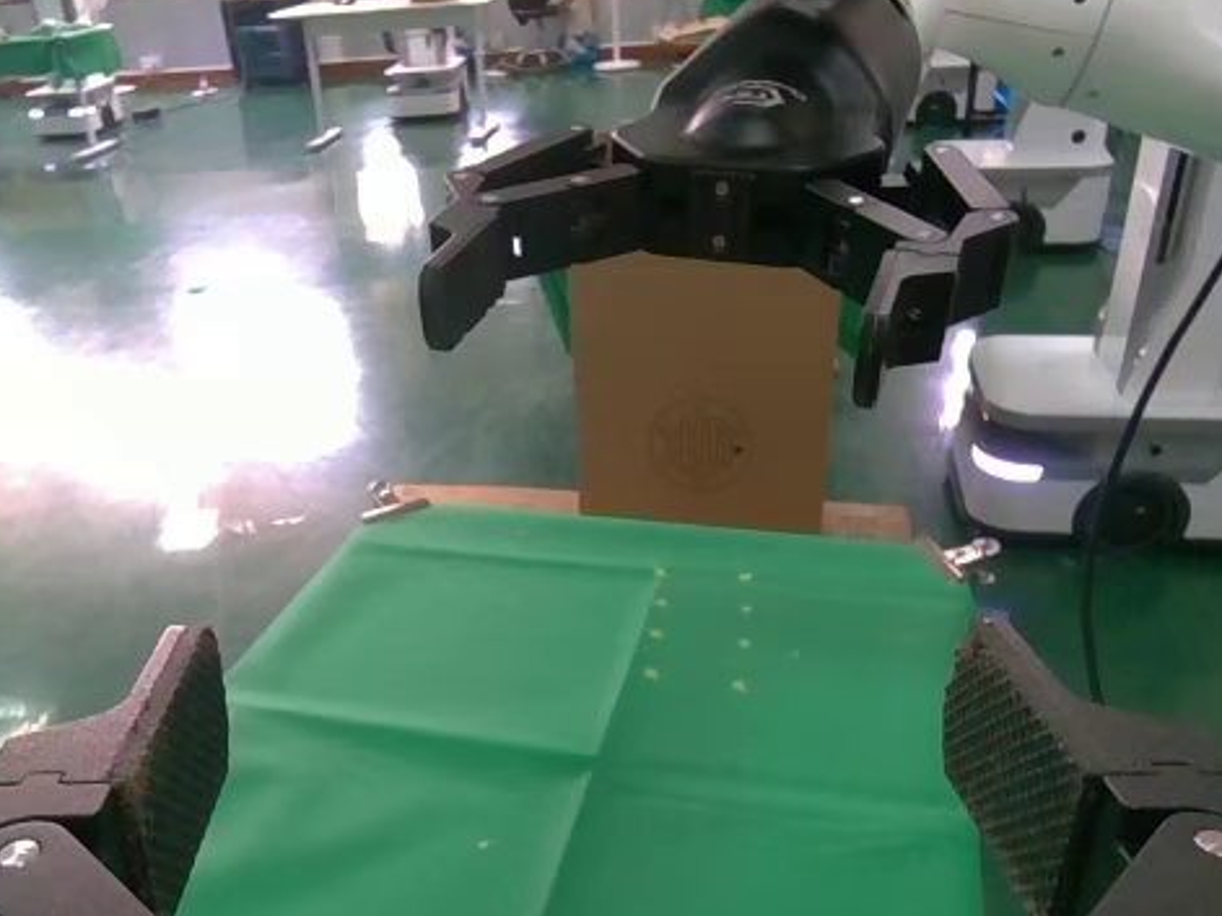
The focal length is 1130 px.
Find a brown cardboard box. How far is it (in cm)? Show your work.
Pixel: (704, 338)
Endpoints: (578, 381), (831, 403)
Size in pixels = sqrt((831 - 578)**2 + (403 - 381)**2) = 254 px
Actual size ~ 39.3 cm
Depth = focal length * actual size / size in pixels = 1130 * 39.3 / 254 = 174.8 cm
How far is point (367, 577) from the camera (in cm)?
101.8
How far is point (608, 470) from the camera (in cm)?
186.8
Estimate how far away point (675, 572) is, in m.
1.041
